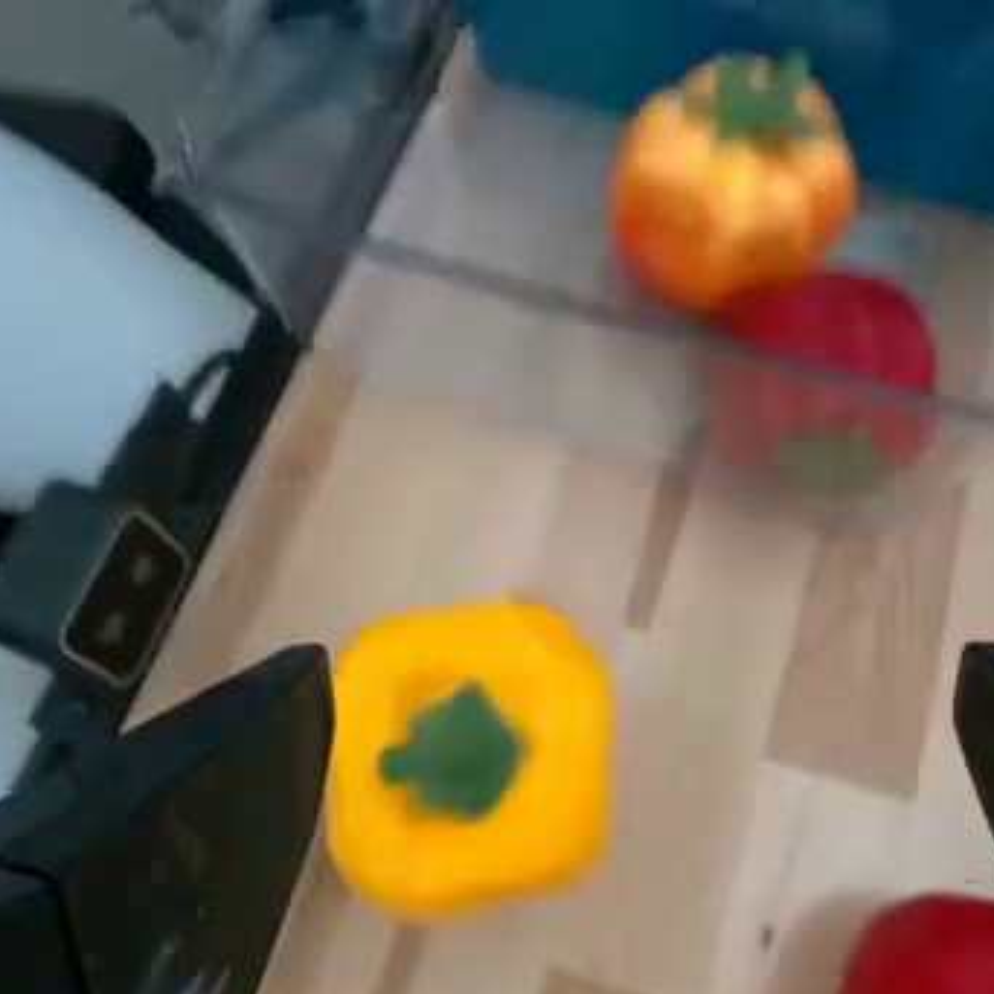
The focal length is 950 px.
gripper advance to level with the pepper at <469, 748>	8 cm
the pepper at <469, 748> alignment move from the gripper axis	Left by 3 cm; down by 6 cm
